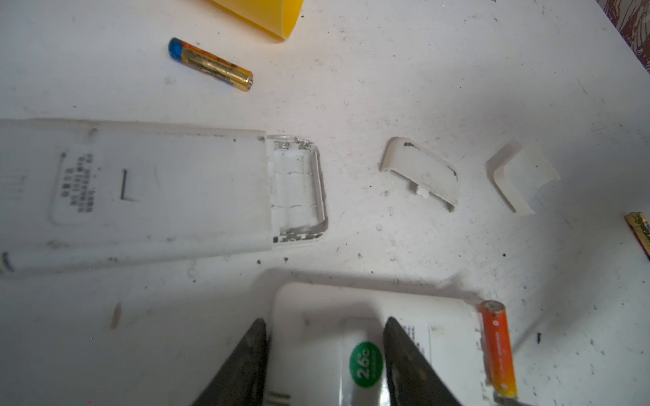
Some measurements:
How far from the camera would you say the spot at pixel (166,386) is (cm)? about 8.6cm
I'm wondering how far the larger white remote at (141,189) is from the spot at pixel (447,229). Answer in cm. about 16.0cm
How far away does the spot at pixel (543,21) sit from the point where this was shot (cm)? about 28.8cm
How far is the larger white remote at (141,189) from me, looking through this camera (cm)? about 8.9cm
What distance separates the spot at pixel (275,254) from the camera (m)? about 0.111m
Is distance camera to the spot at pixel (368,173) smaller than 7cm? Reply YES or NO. NO
